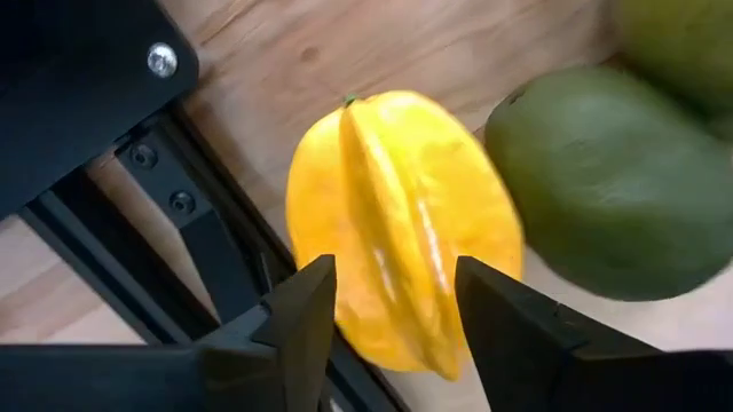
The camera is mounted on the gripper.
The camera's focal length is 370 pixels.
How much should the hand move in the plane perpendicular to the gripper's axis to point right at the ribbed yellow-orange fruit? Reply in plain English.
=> Aligning the claw with the ribbed yellow-orange fruit in the end effector's frame takes 0.0 cm left and 1.7 cm up.
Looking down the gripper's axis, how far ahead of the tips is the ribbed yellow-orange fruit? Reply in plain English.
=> Measured along the approach axis, the fingertips are short of the ribbed yellow-orange fruit by 1.1 cm.
